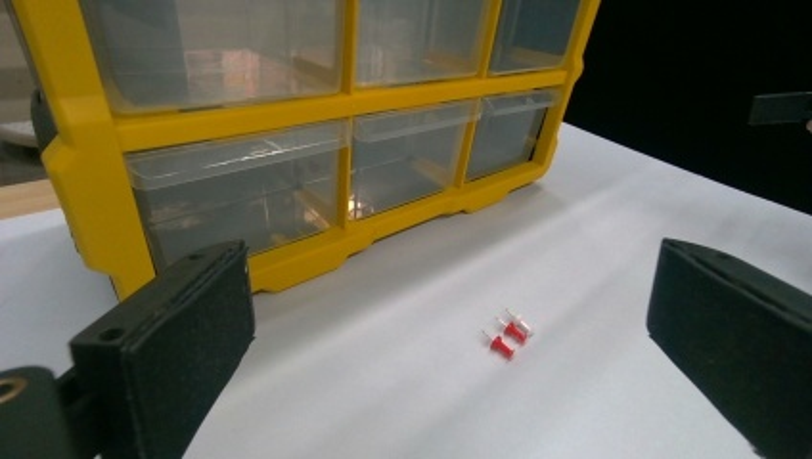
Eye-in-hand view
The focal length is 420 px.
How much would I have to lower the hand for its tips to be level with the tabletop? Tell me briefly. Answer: The fingertips are 12.7 cm off the tabletop.
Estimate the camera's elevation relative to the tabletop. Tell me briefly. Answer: The camera is 19.5 cm above the tabletop.
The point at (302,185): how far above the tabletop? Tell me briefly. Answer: The point at (302,185) is 6.6 cm above the tabletop.
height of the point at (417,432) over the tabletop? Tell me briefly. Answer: Measured up from the tabletop, the point at (417,432) is at 0.0 cm.
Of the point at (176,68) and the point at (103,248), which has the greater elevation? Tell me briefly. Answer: The one that's higher is the point at (176,68).
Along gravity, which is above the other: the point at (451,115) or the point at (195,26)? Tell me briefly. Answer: The one that's higher is the point at (195,26).
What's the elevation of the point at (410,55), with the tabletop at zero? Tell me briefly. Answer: Measured up from the tabletop, the point at (410,55) is at 13.9 cm.
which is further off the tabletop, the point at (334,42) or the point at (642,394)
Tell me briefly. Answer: Of the point at (334,42) and the point at (642,394), the point at (334,42) is higher.
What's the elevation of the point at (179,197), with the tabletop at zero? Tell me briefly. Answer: The point at (179,197) is 7.7 cm above the tabletop.
